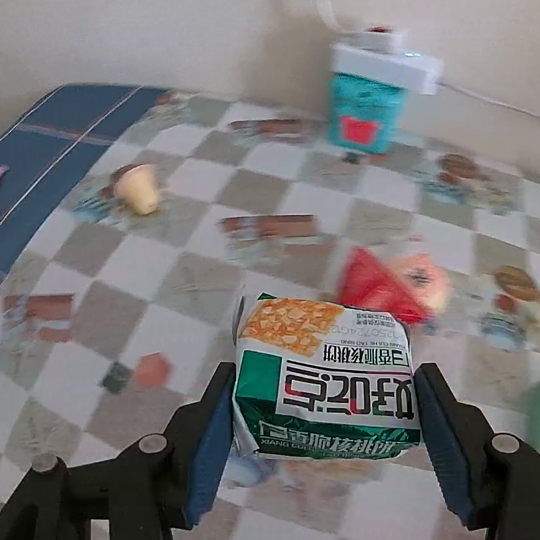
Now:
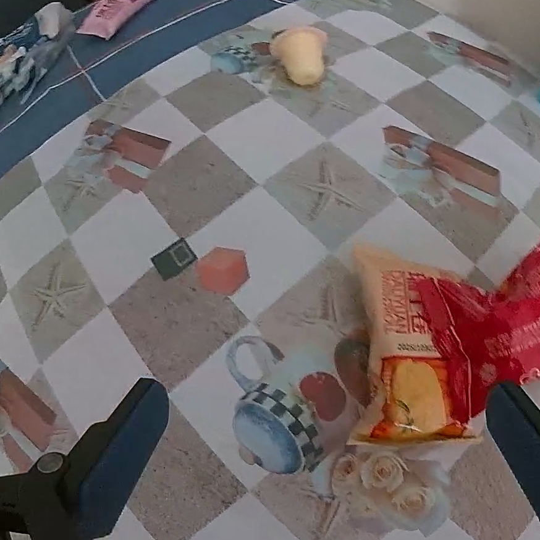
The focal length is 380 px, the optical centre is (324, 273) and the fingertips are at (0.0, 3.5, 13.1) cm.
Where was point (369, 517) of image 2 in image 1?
[331, 485]
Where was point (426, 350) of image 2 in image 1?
[303, 360]
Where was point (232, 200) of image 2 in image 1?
[137, 320]
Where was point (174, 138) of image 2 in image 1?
[74, 290]
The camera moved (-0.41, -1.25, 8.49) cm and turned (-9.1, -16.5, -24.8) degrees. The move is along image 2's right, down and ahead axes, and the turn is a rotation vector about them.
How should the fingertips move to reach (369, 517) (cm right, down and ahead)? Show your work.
Same point in image 1: (331, 485)
Lens distortion: too large to triangulate
Depth by eye: about 16.3 cm
Right of the camera: about 2.3 cm
Down from the camera: about 12.3 cm
From the fingertips = (right, down, depth) - fingertips = (2.3, 12.3, 16.3) - (0.0, 3.5, 13.1) = (2.3, 8.8, 3.2) cm
Between the fingers? no
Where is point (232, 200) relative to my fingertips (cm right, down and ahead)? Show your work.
Same point in image 1: (137, 320)
Lens distortion: too large to triangulate
Depth by eye: about 23.3 cm
Right of the camera: about -5.9 cm
Down from the camera: about -4.6 cm
From the fingertips = (right, down, depth) - fingertips = (-5.9, -4.6, 23.3) - (0.0, 3.5, 13.1) = (-5.9, -8.1, 10.2) cm
Between the fingers? no
